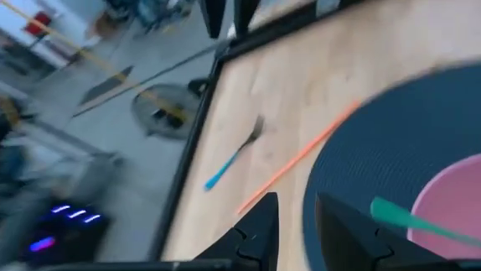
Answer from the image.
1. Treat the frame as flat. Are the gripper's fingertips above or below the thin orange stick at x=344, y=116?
below
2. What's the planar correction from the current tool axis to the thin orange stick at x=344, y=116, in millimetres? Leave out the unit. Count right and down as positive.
104, 33
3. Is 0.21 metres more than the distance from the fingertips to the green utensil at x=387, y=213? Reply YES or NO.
YES
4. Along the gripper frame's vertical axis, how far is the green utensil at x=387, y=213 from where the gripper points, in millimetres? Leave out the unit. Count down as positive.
69
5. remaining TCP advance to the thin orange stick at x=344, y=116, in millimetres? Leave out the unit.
315
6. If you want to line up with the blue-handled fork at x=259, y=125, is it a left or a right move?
left
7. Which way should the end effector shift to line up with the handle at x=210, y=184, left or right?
left
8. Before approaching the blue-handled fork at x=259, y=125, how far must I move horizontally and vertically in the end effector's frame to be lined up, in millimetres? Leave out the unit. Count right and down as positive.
-31, 71
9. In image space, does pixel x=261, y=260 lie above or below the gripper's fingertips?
below
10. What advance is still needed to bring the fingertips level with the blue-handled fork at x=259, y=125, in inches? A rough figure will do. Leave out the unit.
16
